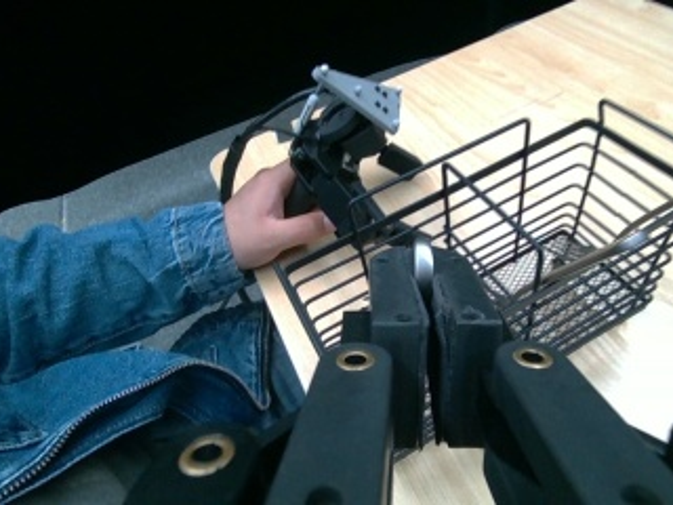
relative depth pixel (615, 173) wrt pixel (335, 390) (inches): 13
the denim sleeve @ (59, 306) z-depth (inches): 14
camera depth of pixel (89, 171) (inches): 64
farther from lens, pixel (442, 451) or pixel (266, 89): pixel (266, 89)
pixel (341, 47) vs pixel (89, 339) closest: pixel (89, 339)
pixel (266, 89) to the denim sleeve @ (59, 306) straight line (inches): 53
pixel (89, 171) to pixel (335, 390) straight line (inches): 71
